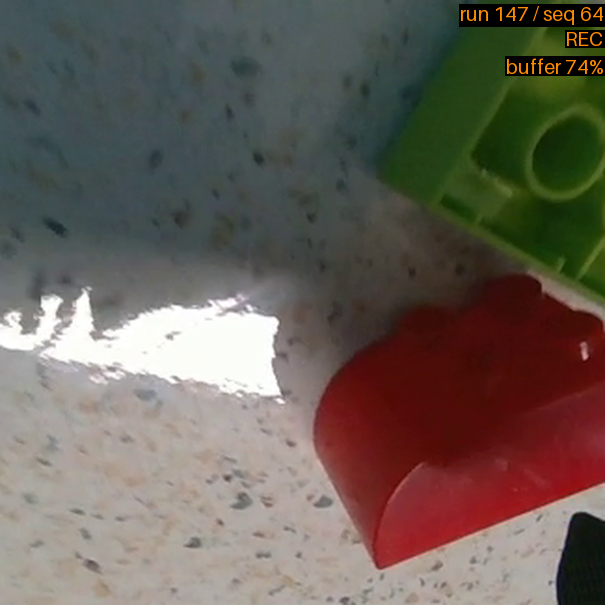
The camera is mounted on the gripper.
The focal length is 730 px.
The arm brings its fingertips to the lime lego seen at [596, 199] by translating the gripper 5.6 cm to the right, 3.6 cm up and 3.4 cm forward.
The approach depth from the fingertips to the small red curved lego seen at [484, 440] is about 1.6 cm.
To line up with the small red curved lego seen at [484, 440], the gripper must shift right.
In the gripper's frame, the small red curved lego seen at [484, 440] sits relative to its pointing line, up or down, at 0.6 cm up.
